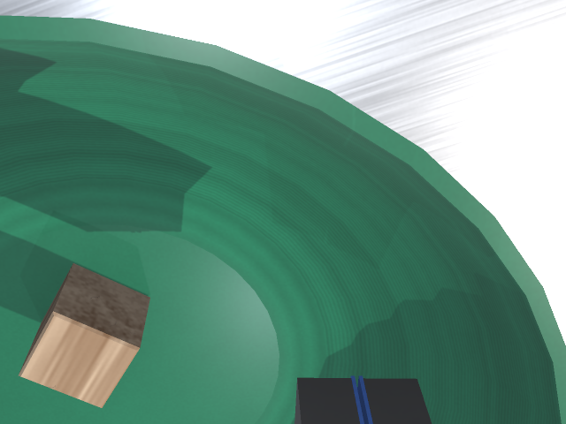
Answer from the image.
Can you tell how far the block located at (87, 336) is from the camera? Maybe 13.6 cm.
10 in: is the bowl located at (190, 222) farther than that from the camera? no
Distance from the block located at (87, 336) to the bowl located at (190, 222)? It comes to 3.3 cm.
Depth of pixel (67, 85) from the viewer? The camera is 10.8 cm from pixel (67, 85).
